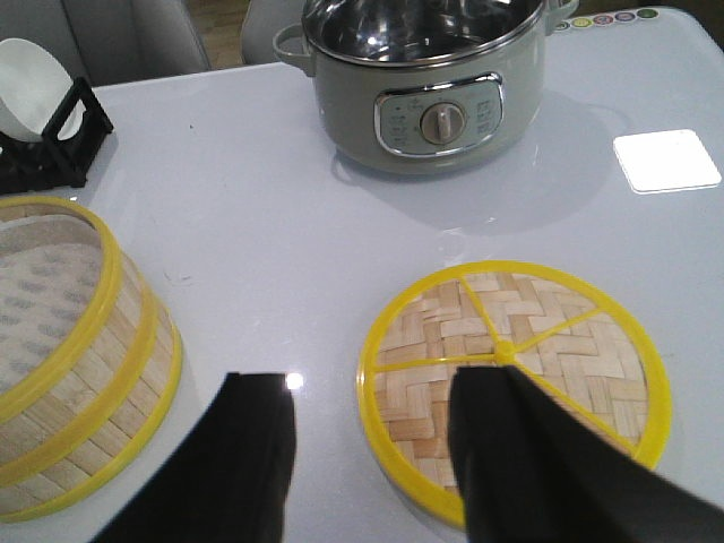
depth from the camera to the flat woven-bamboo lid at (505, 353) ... 15.7 inches.
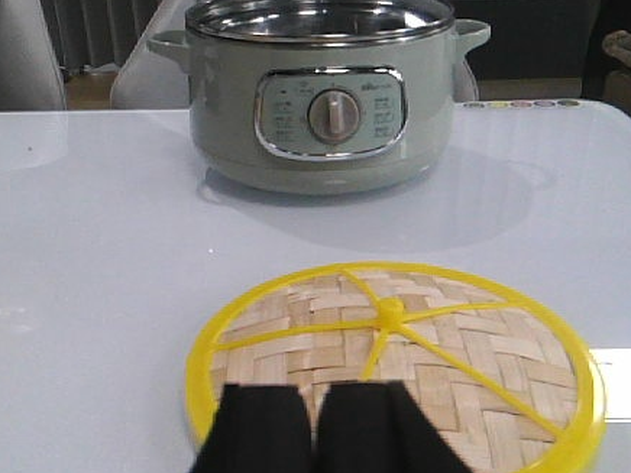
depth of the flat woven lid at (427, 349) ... 14.3 inches.
